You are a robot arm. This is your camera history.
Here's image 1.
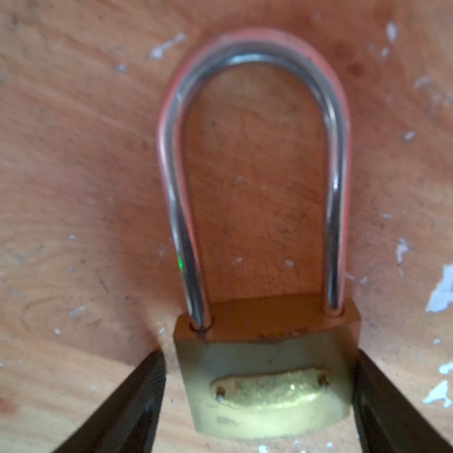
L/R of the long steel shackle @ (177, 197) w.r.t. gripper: left
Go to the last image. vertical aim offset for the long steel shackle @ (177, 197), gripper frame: up: 6.2 cm
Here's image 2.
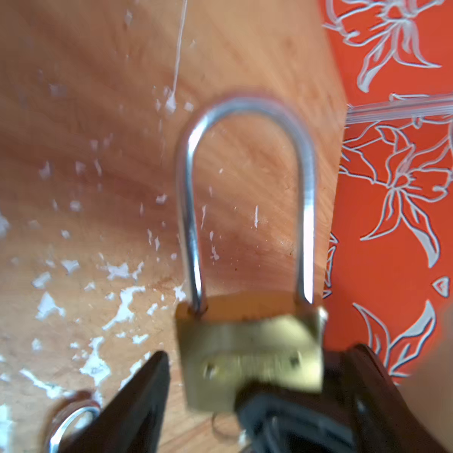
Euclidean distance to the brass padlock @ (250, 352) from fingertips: 0.4 cm
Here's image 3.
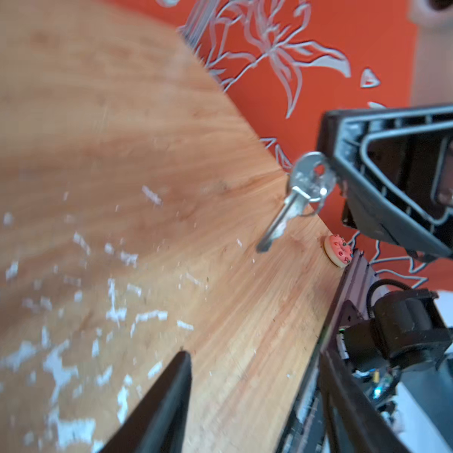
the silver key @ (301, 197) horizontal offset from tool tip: right: 1.9 cm
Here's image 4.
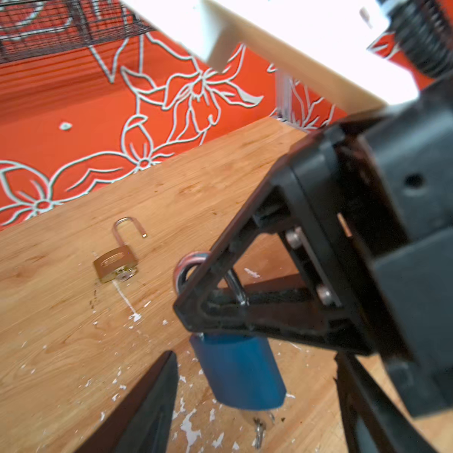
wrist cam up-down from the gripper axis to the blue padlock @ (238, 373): down: 2.8 cm
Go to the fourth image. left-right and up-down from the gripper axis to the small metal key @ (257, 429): right: 0.6 cm and down: 20.9 cm
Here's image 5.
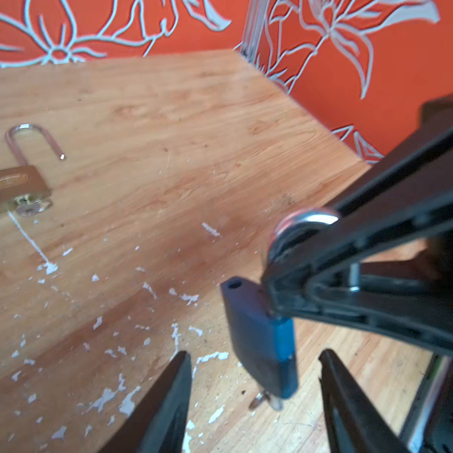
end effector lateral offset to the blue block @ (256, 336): right: 0.2 cm
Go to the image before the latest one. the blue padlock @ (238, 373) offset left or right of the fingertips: left: 0.6 cm
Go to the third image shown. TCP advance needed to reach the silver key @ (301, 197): 2.8 cm
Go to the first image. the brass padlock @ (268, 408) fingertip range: 1.6 cm
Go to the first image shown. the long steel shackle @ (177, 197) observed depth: 6.7 cm
